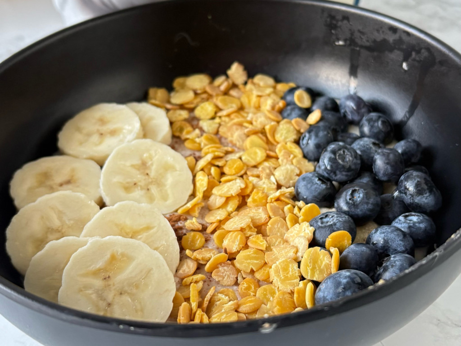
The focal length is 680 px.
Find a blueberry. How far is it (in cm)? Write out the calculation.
Pixel: (341, 285)
Edge pixels: (315, 295), (368, 275)
Size in the image = √((368 - 315)² + (295 - 275)²) = 57 px
Real size ≈ 1.6 cm
Depth = focal length × real size / size in the image = 680 × 1.6 / 57 = 19.1 cm
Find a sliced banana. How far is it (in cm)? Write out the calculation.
Pixel: (118, 280)
Edge pixels: (64, 272), (175, 289)
Size in the image = √((175 - 64)² + (289 - 272)²) = 112 px
Real size ≈ 3.2 cm
Depth = focal length × real size / size in the image = 680 × 3.2 / 112 = 19.4 cm
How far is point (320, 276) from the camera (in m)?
0.201
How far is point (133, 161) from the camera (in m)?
0.239
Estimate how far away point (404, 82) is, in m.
0.249
